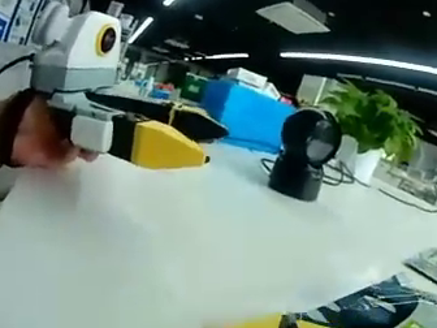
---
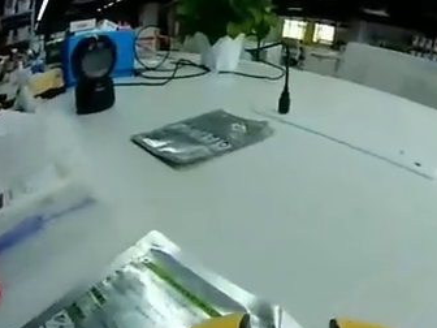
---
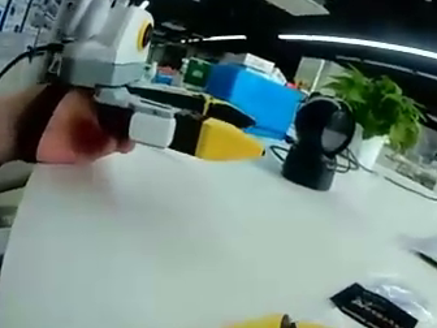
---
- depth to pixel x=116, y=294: 4.9 inches.
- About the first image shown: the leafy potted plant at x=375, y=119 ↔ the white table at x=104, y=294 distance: 32.7 inches.
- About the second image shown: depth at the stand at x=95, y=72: 17.4 inches.
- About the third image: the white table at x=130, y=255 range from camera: 6.2 inches.
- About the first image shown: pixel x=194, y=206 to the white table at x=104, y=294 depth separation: 5.8 inches.
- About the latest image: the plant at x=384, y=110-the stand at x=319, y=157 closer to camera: The stand.
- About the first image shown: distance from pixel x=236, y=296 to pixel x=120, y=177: 7.6 inches.
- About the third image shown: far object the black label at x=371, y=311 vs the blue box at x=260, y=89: The blue box.
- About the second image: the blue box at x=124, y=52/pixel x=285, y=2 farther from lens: Pixel x=285, y=2.
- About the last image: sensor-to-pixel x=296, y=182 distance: 15.4 inches.
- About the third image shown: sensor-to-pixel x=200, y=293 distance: 5.5 inches.
